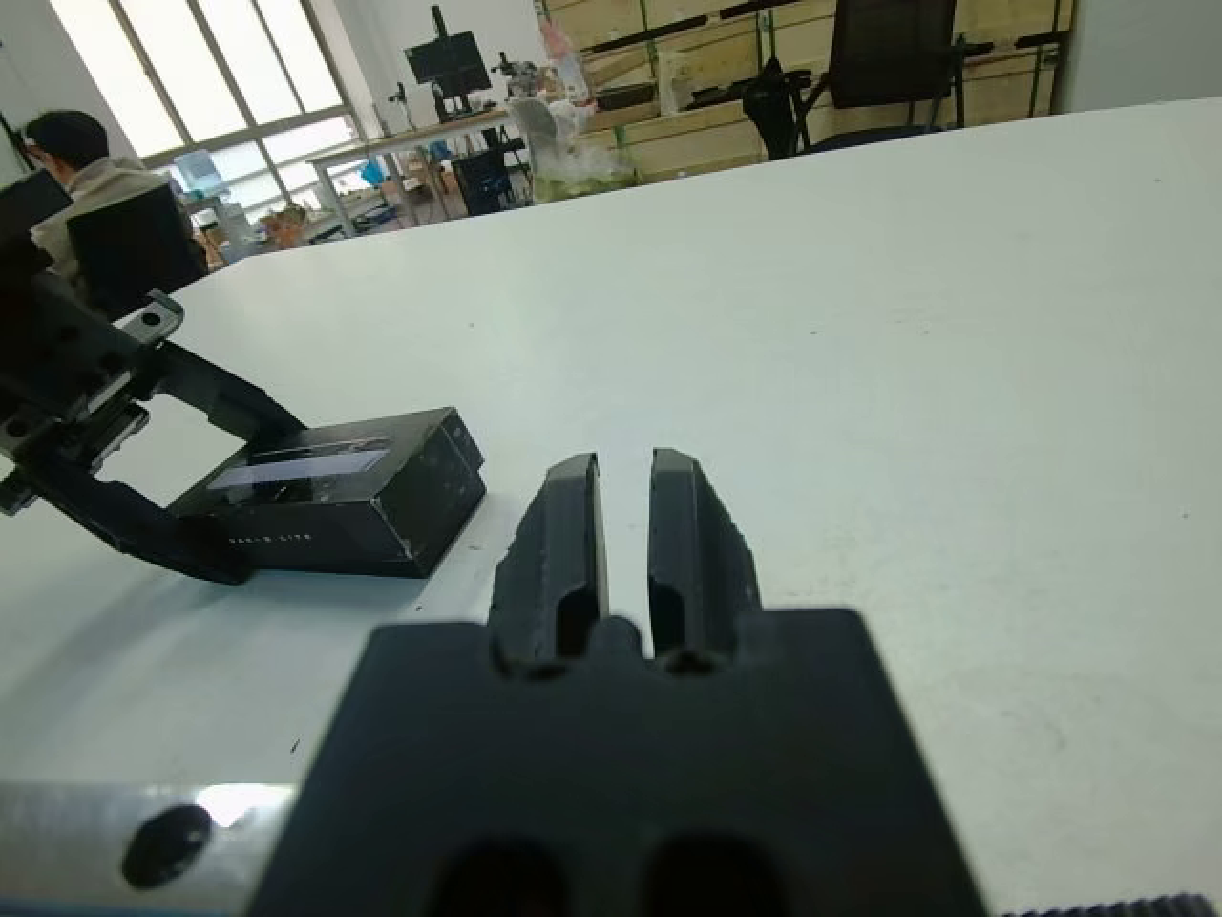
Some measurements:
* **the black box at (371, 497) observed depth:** 17 cm
